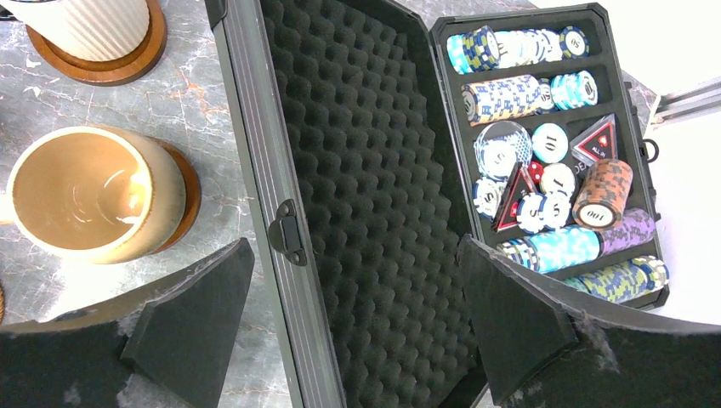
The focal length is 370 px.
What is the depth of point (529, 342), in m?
0.090
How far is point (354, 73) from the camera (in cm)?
27.7
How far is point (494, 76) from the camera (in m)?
0.355
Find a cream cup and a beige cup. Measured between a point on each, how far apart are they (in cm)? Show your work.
Cream cup: pixel (85, 25), depth ≈ 26.8 cm
Beige cup: pixel (85, 191), depth ≈ 28.6 cm
Gap in the image plane ≈ 12.2 cm
Depth gap = 28.6 - 26.8 = 1.8 cm
Straight-line distance = sqrt(gap in the image plane^2 + depth gap^2) = sqrt(12.2^2 + 1.8^2) = 12.3 cm
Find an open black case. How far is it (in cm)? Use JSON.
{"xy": [366, 170], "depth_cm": 27.2}
